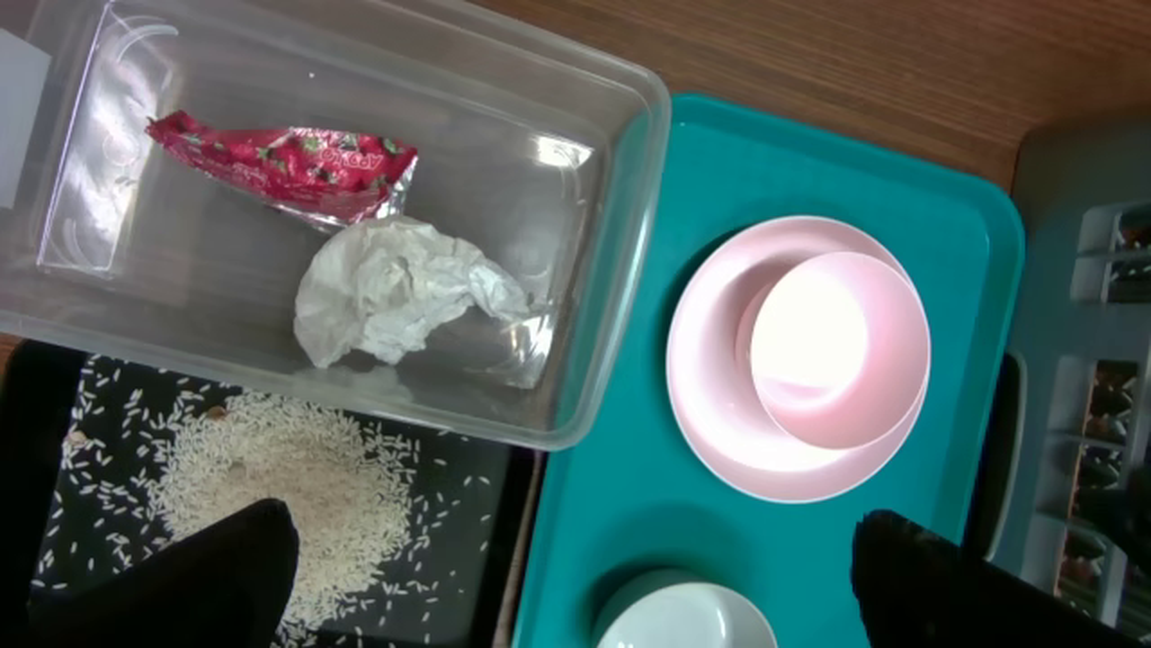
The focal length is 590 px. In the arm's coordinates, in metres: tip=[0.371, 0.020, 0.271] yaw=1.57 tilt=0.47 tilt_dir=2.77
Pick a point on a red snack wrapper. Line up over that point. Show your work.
Red snack wrapper: at (330, 173)
Going straight down, the gripper lands at: (496, 371)
Error right in the image: about -0.094 m
Error up in the image: about 0.114 m
Image right, in the arm's axes = (cos(yaw), sin(yaw)) = (cos(1.57), sin(1.57)) = (0.001, 1.000)
Image up, in the arm's axes = (-sin(yaw), cos(yaw)) = (-1.000, 0.001)
Move = error right * image right + error up * image up = -0.094 * (0.001, 1.000) + 0.114 * (-1.000, 0.001) = (-0.114, -0.094) m
New position = tip + move = (0.371, 0.020) + (-0.114, -0.094) = (0.257, -0.074) m
Length of the move = sqrt((-0.114)^2 + (-0.094)^2) = 0.148 m
Lined up before the move (within 0.02 m)? 0.148 >= 0.02, so no
